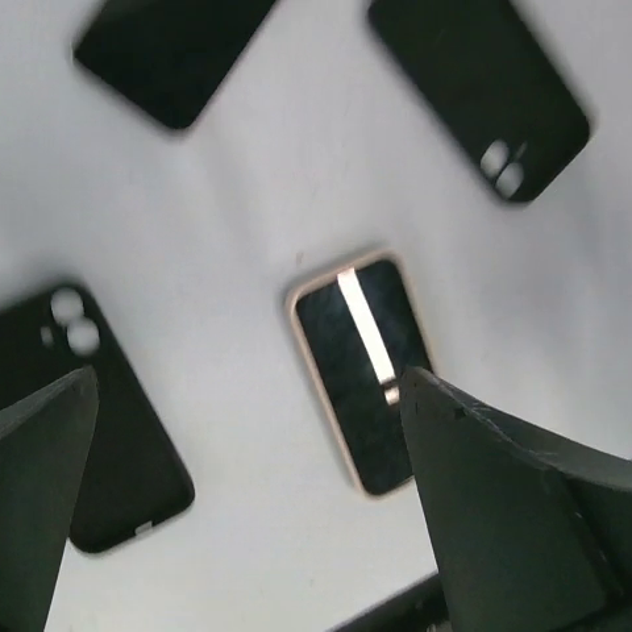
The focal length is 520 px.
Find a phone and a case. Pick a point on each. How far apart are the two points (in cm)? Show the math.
Phone: at (361, 375), depth ≈ 30.9 cm
Case: at (124, 449), depth ≈ 29.3 cm
Difference across the image ≈ 14.4 cm
Depth difference = 30.9 - 29.3 = 1.6 cm
Total distance = sqrt(difference across the image^2 + depth difference^2) = sqrt(14.4^2 + 1.6^2) = 14.5 cm
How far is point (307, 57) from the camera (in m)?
0.278
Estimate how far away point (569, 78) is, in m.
0.312
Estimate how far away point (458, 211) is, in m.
0.314
